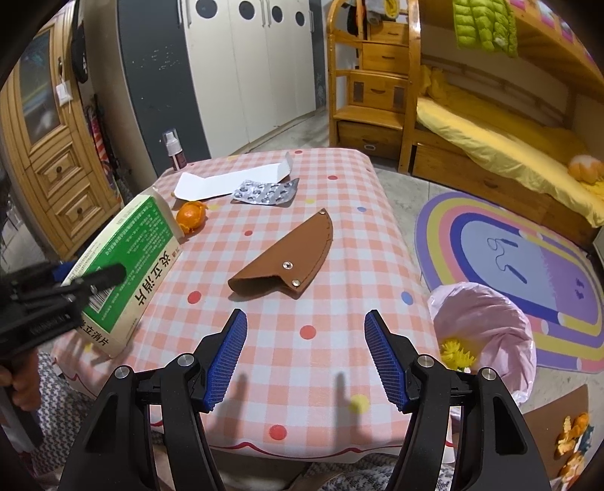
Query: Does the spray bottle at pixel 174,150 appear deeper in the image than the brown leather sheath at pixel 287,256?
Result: Yep
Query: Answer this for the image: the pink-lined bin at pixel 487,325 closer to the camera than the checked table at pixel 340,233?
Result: Nope
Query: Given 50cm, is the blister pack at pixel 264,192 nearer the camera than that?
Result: Yep
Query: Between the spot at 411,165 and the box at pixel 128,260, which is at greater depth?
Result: The spot at 411,165
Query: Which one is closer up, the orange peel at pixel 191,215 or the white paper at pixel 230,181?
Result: The orange peel
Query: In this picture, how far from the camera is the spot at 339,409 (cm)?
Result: 13.3cm
